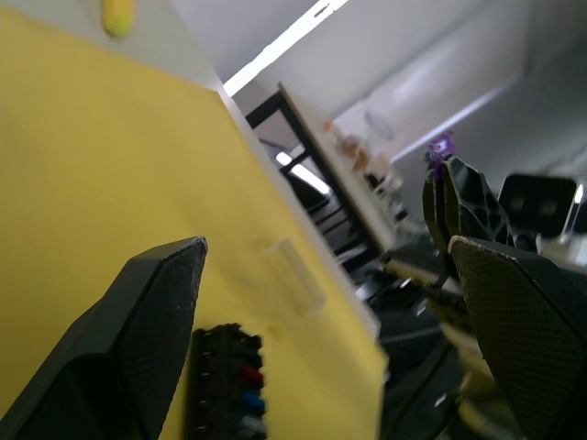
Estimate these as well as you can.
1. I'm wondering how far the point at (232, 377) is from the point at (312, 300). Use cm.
21.5 centimetres
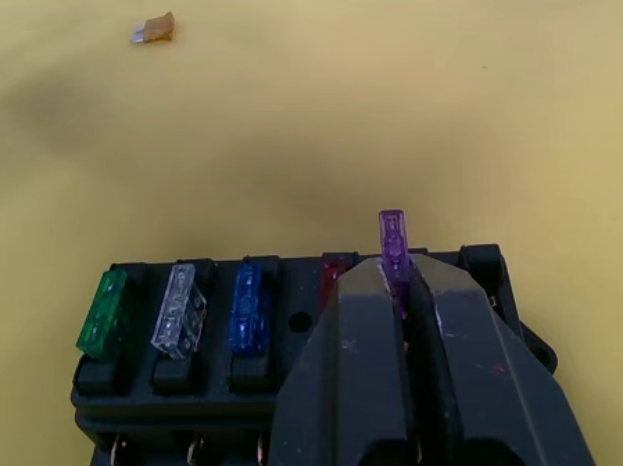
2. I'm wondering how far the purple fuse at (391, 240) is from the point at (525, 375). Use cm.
4.2 centimetres
